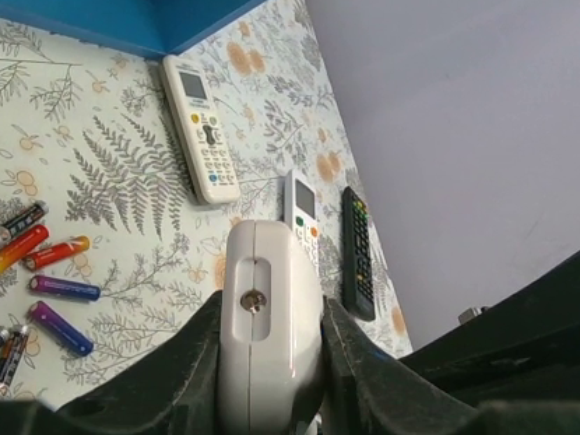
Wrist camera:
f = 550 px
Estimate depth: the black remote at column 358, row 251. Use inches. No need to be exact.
Relative to the camera, the black remote at column 358, row 251 sits at a depth of 27 inches.

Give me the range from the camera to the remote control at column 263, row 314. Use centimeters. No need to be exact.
From the viewpoint of this photo, the remote control at column 263, row 314 is 11 centimeters away.

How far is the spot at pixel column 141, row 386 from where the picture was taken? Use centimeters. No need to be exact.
The spot at pixel column 141, row 386 is at a depth of 8 centimeters.

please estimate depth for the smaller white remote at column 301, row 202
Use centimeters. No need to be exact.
From the viewpoint of this photo, the smaller white remote at column 301, row 202 is 59 centimeters away.

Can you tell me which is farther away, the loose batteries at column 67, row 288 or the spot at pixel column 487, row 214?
Between the loose batteries at column 67, row 288 and the spot at pixel column 487, row 214, the object deeper in the scene is the spot at pixel column 487, row 214.

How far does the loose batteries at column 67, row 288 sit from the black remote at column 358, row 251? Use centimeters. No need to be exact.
The segment joining the black remote at column 358, row 251 and the loose batteries at column 67, row 288 has a length of 42 centimeters.

